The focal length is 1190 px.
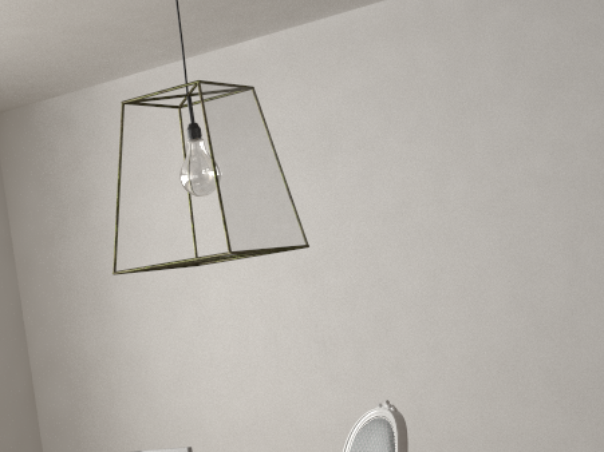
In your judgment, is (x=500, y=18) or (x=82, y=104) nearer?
(x=500, y=18)

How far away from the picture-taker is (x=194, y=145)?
253 cm

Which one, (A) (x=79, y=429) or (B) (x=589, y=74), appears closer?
(B) (x=589, y=74)

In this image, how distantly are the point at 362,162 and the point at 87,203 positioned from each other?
1634 millimetres

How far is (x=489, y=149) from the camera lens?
5.07 m

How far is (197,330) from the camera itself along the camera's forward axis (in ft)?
19.3

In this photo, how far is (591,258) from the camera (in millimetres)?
4865

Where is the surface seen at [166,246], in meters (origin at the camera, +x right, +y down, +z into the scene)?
(-0.68, 0.10, 5.96)

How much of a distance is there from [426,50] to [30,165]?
2.38 m

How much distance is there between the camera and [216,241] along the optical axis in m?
5.80

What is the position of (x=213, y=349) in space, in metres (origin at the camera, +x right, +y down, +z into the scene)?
(-0.44, 0.61, 5.83)

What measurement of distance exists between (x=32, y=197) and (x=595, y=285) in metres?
3.09

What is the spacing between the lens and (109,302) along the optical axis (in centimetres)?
616

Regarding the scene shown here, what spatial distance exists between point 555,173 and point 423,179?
58cm

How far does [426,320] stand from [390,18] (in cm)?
133

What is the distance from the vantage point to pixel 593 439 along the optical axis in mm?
4877

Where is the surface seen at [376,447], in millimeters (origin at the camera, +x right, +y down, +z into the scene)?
(207, 614, 3279)

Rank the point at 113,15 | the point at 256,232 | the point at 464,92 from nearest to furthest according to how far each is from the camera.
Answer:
the point at 256,232
the point at 113,15
the point at 464,92

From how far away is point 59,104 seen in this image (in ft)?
20.6

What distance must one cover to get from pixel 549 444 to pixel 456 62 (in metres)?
1.66

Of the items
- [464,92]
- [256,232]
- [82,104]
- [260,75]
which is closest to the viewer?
[256,232]

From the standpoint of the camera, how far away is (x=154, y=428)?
6036mm
